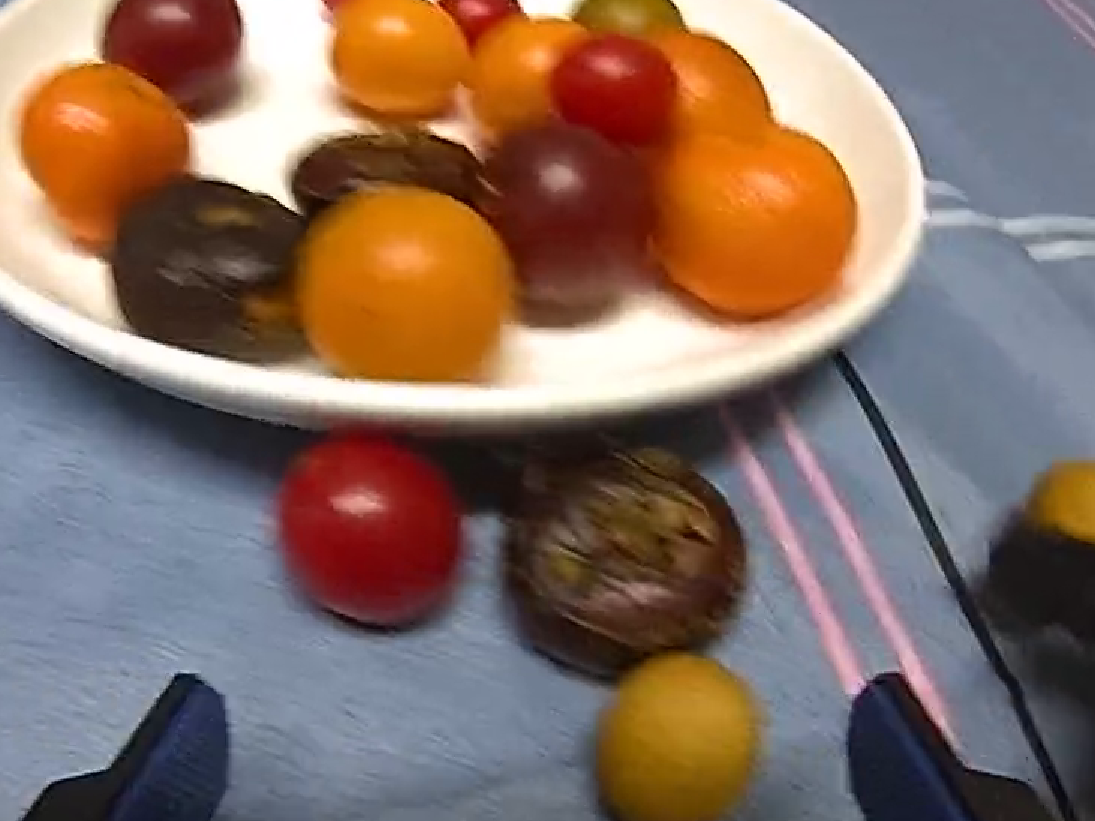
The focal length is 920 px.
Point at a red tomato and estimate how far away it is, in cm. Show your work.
Pixel: (370, 531)
Edges: (370, 435), (370, 628)
Size in the image = 628 − 435 = 193 px
Actual size ≈ 3.1 cm
Distance from the camera = focal length × actual size ÷ size in the image = 920 × 3.1 ÷ 193 = 14.8 cm
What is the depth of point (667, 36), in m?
0.216
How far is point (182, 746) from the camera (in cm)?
9.9
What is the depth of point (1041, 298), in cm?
24.3
